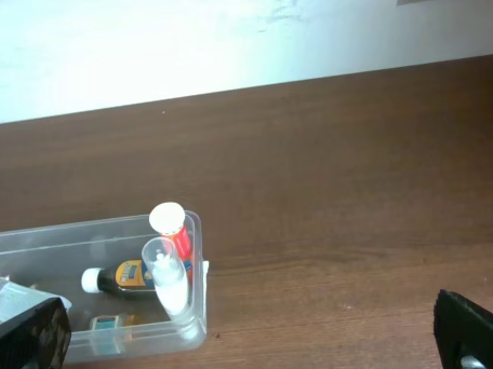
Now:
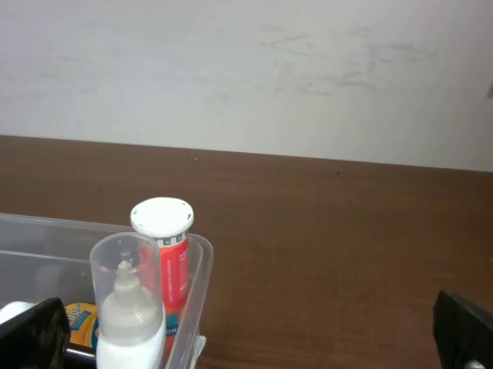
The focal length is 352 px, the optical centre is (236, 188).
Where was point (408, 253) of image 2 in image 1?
[335, 165]
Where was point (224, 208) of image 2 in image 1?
[198, 157]
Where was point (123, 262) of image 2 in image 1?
[159, 254]
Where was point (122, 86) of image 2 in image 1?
[80, 61]
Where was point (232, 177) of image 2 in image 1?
[198, 124]
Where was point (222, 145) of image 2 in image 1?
[182, 91]
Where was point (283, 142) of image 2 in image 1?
[233, 78]
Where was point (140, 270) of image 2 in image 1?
[168, 256]
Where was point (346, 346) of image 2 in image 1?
[294, 244]
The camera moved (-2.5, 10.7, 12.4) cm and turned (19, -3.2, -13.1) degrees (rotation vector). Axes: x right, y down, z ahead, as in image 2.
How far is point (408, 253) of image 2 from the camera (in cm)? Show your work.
Same point in image 1: (335, 165)
Lens distortion: small
With the camera's turn undone = (335, 165) rotated by (-19, 3.2, 13.1) degrees = (351, 311)
Disparity in y = 311 - 253 = 58 px
Pixels from centre = 311 - 188 = 123 px
Depth = (focal length × move down - pixels from centre × move ahead) / disparity = (352 × 10.7 - 123 × 12.4) / 58 = (3766.4 - 1525.2) / 58 = 2241.2 / 58 = 38.6 cm
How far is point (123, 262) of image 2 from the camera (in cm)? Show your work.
Same point in image 1: (159, 254)
Lens distortion: small
With the camera's turn undone = (159, 254) rotated by (-19, 3.2, 13.1) degrees = (143, 365)
Disparity in y = 365 - 262 = 103 px
Pixels from centre = 365 - 188 = 177 px
Depth = (focal length × move down - pixels from centre × move ahead) / disparity = (352 × 10.7 - 177 × 12.4) / 103 = (3766.4 - 2194.8) / 103 = 1571.6 / 103 = 15.3 cm
